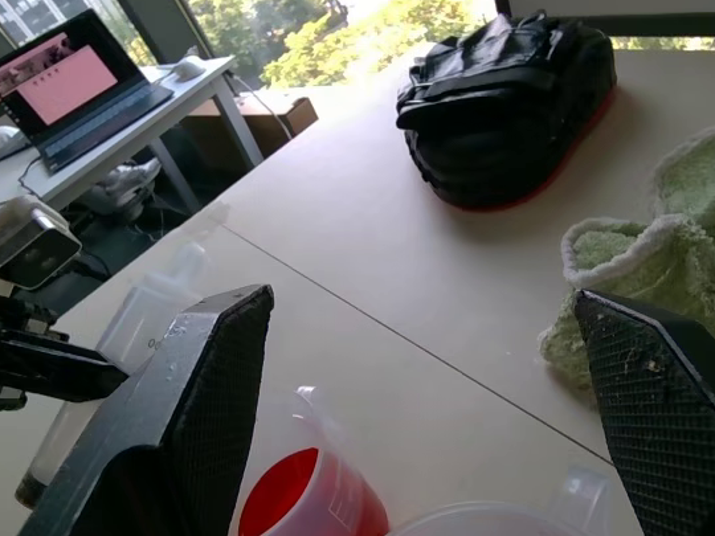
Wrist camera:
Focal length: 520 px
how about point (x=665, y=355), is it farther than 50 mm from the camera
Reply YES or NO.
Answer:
YES
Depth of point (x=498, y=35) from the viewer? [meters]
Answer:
Depth: 0.509 m.
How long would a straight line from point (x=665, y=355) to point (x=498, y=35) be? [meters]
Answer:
It's about 0.502 m.
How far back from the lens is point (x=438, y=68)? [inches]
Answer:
Approximately 19.6 in.
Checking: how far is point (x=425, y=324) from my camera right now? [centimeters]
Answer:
That's 37.4 cm.
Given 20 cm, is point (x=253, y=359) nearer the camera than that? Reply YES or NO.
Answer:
YES
